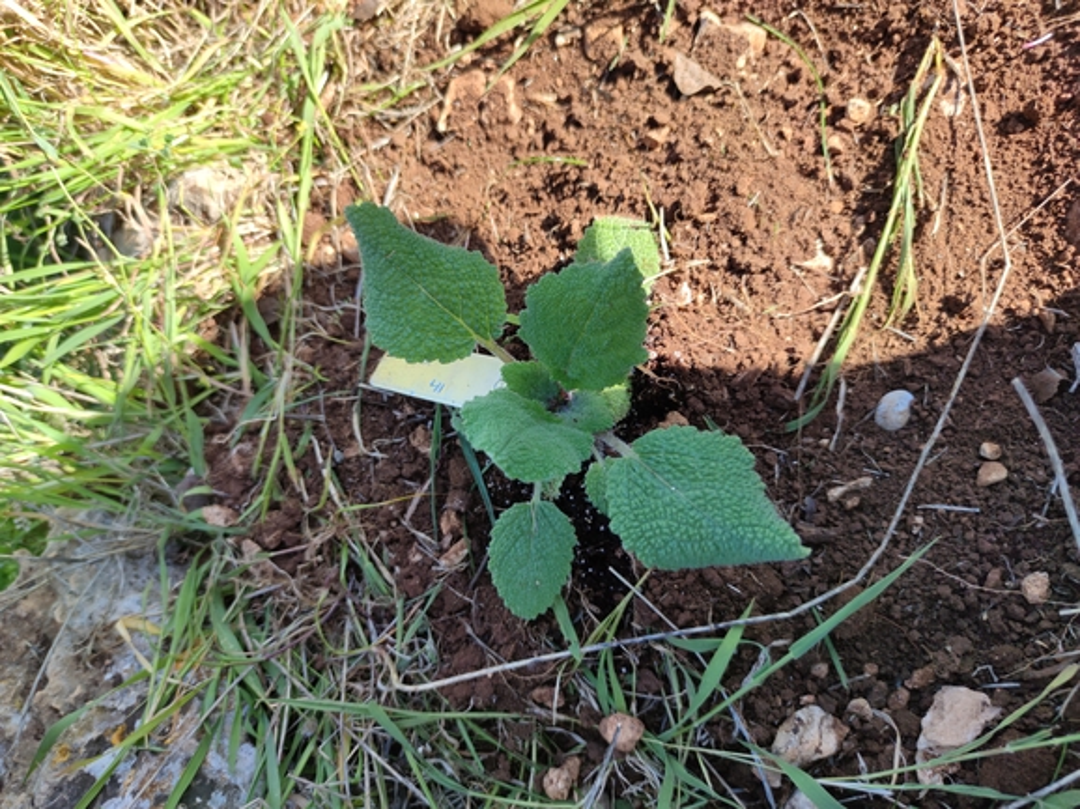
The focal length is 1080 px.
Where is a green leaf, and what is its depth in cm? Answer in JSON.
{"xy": [696, 503], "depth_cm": 43.9}
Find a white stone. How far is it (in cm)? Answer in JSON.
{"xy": [952, 727], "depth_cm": 43.5}
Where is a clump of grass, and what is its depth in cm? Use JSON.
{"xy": [892, 230], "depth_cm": 50.7}
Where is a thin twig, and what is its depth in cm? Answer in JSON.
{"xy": [828, 333], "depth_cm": 50.9}
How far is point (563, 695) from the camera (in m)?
0.483
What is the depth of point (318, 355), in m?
0.578
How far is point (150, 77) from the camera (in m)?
0.625
